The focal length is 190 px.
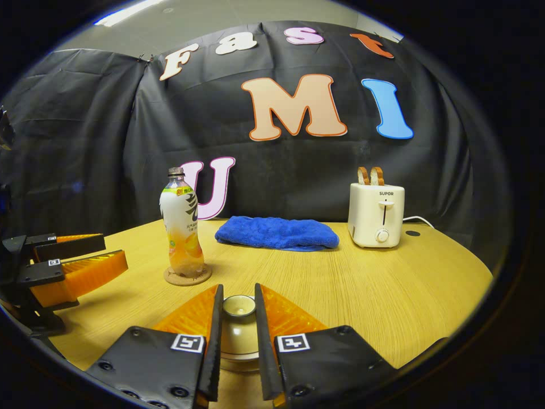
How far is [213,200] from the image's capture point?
2.609ft

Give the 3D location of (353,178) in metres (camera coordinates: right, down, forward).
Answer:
(0.324, -0.115, 0.655)

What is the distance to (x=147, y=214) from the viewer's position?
2.979 feet

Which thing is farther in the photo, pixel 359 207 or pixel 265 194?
pixel 265 194

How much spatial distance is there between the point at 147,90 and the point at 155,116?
291mm

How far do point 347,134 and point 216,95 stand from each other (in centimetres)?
62.3

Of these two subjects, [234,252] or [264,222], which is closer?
[234,252]

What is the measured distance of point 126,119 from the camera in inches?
29.14

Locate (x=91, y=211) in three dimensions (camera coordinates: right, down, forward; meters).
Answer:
(-1.010, 0.034, 0.628)

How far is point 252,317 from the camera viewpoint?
105 mm

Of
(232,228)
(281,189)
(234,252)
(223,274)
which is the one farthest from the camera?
(281,189)

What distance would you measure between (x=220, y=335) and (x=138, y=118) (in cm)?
126.6

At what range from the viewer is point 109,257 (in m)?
0.113

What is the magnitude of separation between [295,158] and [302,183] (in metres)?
0.115

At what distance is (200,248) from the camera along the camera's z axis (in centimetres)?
30.5

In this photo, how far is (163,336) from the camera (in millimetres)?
50

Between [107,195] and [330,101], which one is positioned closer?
[330,101]

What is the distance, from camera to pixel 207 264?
0.353m

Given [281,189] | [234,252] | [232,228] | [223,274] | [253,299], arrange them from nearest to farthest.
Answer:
[253,299], [223,274], [234,252], [232,228], [281,189]

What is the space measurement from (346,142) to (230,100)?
1.786 feet

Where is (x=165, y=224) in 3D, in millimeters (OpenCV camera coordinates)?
(-182, 39, 268)

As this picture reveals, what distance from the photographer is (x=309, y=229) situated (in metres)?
0.484

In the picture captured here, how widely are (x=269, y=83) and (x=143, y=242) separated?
33.78 inches
